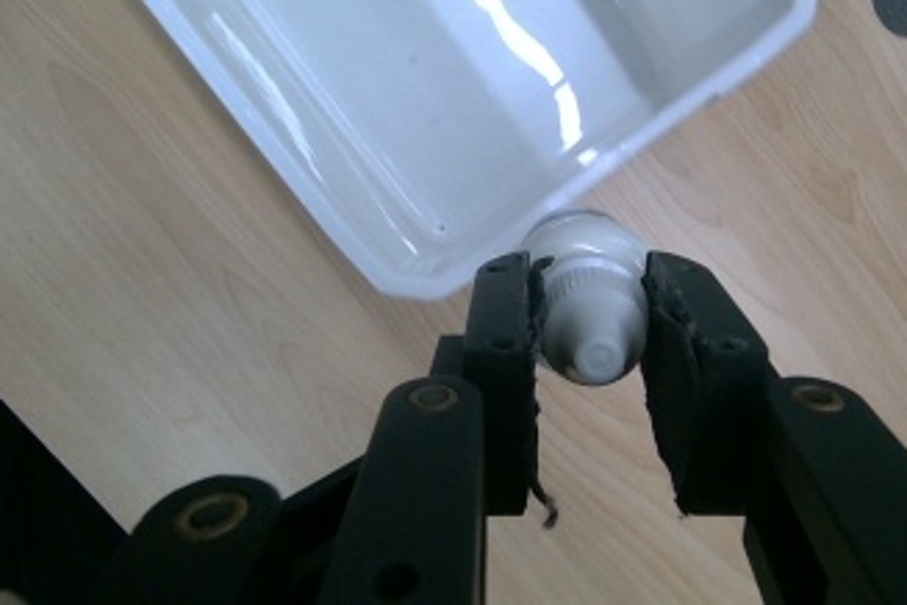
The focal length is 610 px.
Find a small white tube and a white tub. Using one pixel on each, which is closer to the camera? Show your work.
Small white tube: at (589, 303), depth: about 9.7 cm
White tub: at (411, 92), depth: about 30.5 cm
Comparison: 9.7 < 30.5
Closer: small white tube
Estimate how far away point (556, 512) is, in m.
0.331
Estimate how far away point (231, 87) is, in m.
0.181
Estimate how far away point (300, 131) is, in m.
0.301
